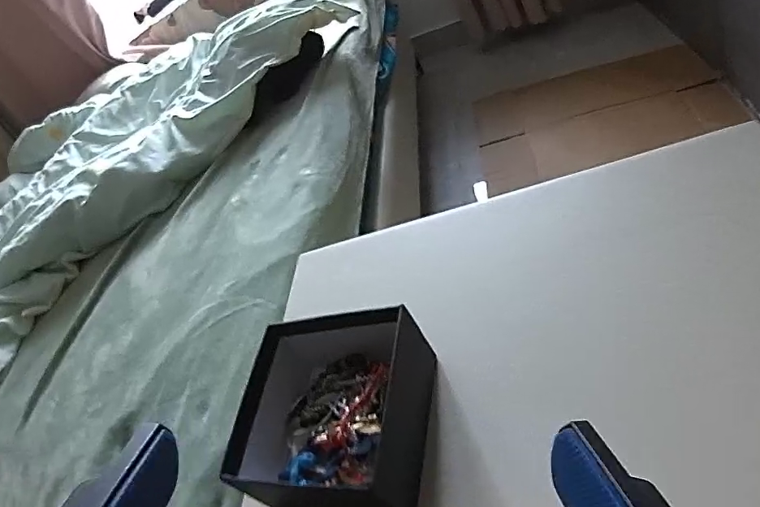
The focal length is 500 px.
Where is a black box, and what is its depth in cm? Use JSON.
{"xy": [294, 349], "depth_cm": 34.2}
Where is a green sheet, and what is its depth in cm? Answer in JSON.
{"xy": [153, 335], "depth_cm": 50.1}
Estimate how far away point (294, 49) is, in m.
0.767
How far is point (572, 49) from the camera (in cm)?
126.6
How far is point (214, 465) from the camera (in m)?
0.345
